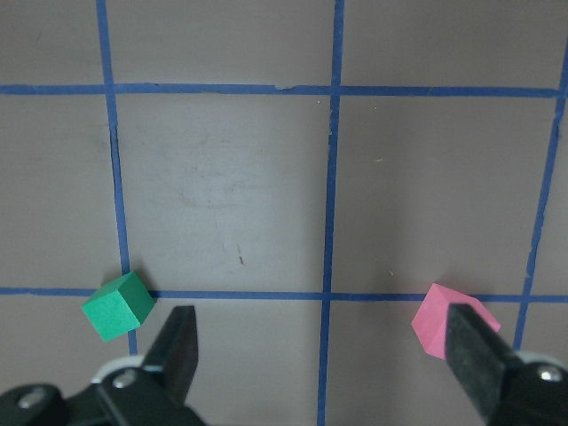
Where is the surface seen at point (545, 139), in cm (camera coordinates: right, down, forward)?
(27.6, -7.8, 45.0)

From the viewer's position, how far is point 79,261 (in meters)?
0.489

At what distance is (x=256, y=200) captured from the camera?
0.469 metres

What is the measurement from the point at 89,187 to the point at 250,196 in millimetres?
182

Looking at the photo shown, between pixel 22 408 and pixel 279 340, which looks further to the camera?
pixel 279 340

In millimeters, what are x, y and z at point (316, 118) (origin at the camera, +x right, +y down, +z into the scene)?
(27, -100, 446)

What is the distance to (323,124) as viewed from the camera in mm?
447

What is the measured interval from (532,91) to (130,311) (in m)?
0.489

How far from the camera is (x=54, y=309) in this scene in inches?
19.87

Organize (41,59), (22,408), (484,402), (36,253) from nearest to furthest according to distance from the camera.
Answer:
(22,408), (484,402), (41,59), (36,253)

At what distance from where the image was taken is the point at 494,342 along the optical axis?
0.115 m

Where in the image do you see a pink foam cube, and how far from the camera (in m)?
(432, 318), 0.463 m

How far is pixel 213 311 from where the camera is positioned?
1.657ft

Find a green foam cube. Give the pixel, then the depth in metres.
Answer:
[117, 304], 0.447 metres

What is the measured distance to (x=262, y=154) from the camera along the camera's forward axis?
456mm

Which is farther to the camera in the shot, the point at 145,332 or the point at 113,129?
the point at 145,332

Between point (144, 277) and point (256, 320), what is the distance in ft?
0.474

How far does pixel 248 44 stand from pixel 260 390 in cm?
41.5

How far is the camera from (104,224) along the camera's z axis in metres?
0.477
